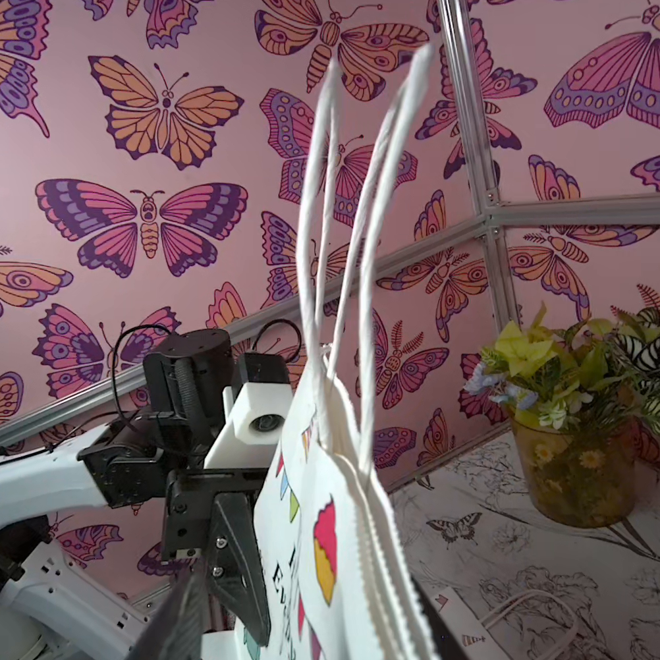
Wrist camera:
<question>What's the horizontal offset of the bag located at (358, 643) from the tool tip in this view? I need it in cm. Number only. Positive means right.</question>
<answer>1.1</answer>
